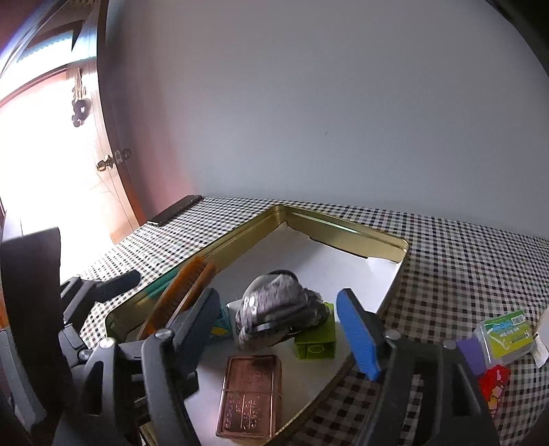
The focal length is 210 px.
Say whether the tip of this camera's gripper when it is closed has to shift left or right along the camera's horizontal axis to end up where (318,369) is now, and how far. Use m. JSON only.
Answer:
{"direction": "right", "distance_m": 0.034}

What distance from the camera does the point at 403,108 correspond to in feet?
0.84

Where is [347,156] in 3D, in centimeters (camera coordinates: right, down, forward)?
(13.1, -14.5, 35.7)

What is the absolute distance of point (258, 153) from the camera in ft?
1.48

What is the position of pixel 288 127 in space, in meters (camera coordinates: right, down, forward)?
(0.021, -0.214, 0.383)

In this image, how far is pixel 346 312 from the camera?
0.327 ft

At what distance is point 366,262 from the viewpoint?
9.43 inches

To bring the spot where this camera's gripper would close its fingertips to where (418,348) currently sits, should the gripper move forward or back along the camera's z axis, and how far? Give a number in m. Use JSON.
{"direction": "back", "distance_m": 0.068}

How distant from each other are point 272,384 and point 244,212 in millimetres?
355

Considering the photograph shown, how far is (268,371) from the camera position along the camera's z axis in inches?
5.37

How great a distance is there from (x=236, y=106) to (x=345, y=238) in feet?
1.24

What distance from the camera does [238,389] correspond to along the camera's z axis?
12.2 centimetres

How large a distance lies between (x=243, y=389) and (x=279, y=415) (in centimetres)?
3.3

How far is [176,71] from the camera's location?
0.41 metres

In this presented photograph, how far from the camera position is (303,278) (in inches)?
9.55

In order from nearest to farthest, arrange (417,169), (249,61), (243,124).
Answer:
(417,169) < (249,61) < (243,124)

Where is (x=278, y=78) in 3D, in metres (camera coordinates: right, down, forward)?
(0.002, -0.306, 0.328)

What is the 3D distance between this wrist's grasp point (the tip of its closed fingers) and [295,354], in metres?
0.08

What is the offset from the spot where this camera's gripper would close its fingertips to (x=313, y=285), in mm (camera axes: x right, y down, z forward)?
(39, 21, 100)

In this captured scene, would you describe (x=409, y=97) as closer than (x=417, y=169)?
Yes

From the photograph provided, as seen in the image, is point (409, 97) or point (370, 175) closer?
point (409, 97)

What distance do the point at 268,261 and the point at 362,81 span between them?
1.088 ft

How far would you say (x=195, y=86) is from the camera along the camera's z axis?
1.380ft

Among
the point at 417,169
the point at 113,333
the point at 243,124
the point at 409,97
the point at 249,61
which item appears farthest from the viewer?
the point at 243,124

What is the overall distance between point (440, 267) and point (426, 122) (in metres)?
0.23

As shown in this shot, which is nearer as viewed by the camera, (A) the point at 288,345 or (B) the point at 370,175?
(A) the point at 288,345

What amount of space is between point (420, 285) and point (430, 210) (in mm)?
197
